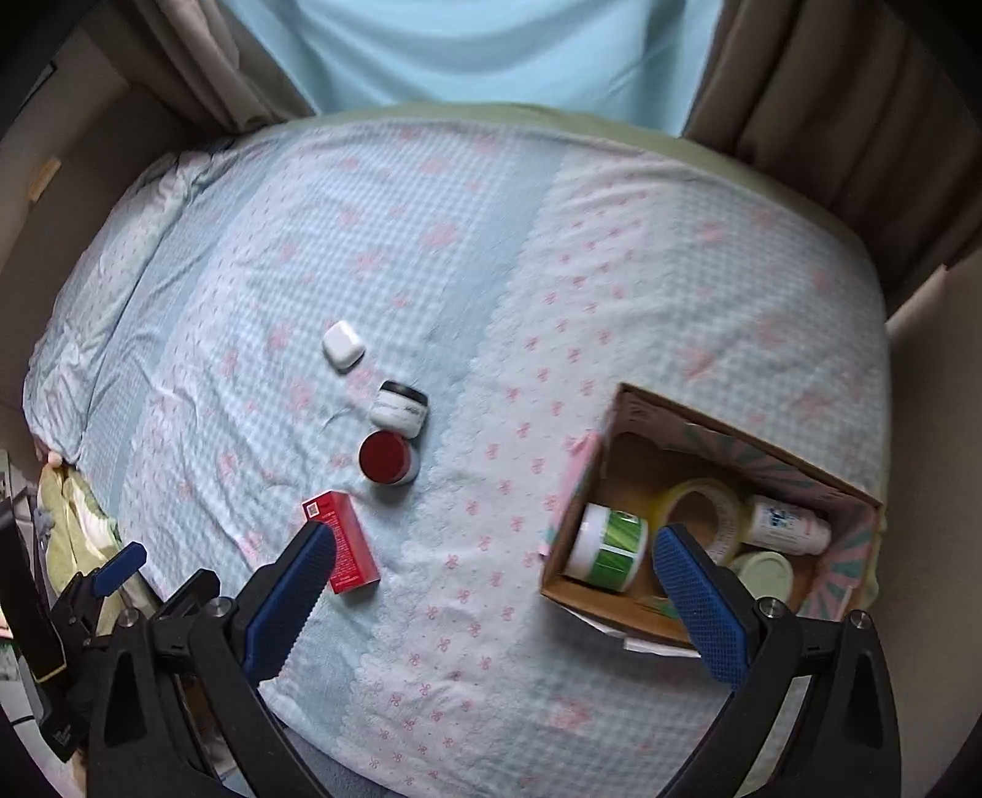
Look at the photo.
real distance the white bottle at pixel (x=782, y=527) to the jar at pixel (x=400, y=408) ... 0.39 m
the jar at pixel (x=400, y=408)_width ... 0.05 m
farther object (the white bottle at pixel (x=782, y=527) | the tape roll at pixel (x=717, y=536)) ... the tape roll
